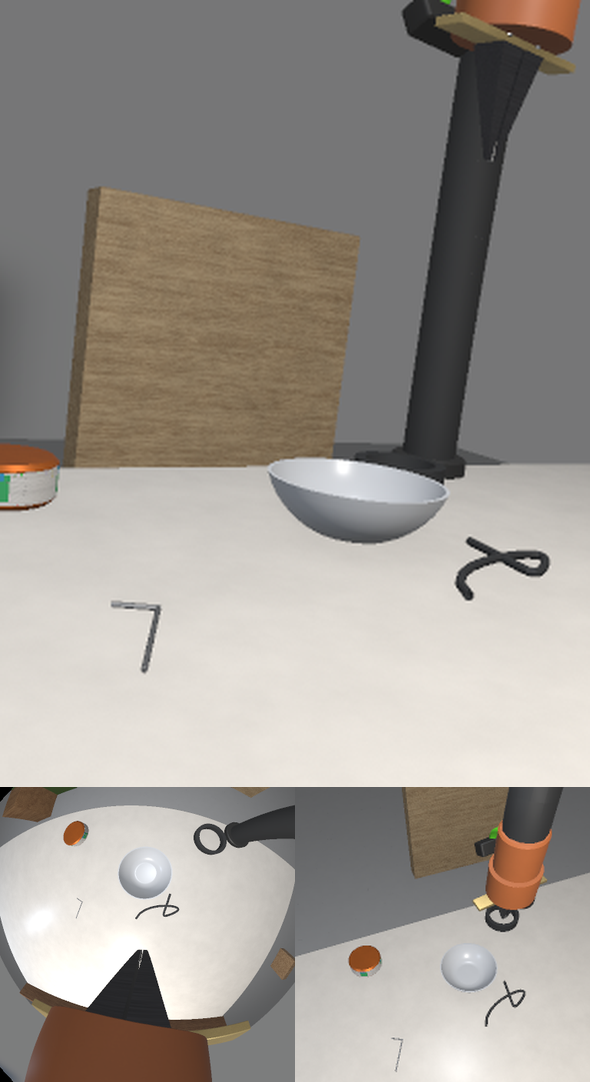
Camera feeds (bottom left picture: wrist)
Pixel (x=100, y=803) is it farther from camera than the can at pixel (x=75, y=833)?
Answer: yes
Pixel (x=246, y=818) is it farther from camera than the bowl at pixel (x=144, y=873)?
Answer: yes
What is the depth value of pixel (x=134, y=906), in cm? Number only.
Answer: 40.6
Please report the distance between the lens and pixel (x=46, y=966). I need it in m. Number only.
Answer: 0.593
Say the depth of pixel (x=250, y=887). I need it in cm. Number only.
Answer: 33.2
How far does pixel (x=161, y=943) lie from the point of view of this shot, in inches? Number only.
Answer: 18.2
